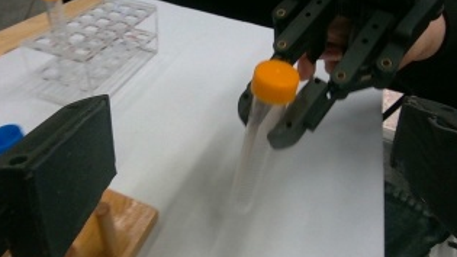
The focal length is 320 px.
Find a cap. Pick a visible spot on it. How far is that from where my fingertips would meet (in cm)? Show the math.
Where the fingertips would meet: at (250, 120), depth ≈ 11.4 cm
Cap: at (276, 80), depth ≈ 13.9 cm
Forward = object depth - fingertip depth = 13.9 - 11.4 = 2.5 cm
Right of the fingertips ≈ 1.4 cm
Down from the fingertips ≈ -1.6 cm
Straight-line distance = √(forward² + right² + down²) = √(2.5² + 1.4² + (-1.6)²) = 3.3 cm
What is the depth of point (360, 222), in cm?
27.6
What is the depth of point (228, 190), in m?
0.291
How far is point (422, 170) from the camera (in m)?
0.070
